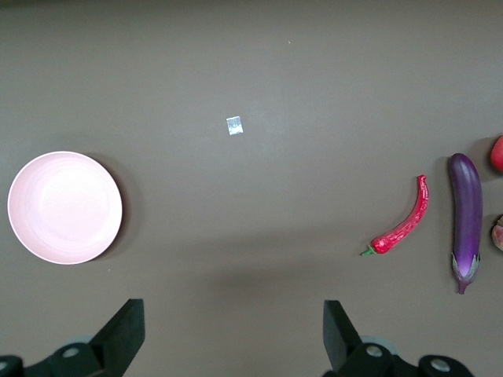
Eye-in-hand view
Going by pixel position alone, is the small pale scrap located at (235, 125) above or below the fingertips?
above
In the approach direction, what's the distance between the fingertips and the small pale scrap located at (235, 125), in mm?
389 mm
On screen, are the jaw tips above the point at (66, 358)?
yes
